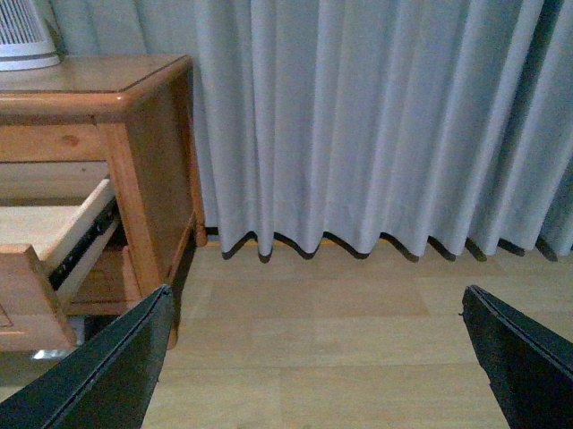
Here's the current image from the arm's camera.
What's the distance from my viewpoint to point (441,164)? 33.5 in
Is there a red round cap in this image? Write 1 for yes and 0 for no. 0
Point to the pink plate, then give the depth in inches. There isn't a pink plate in this view.
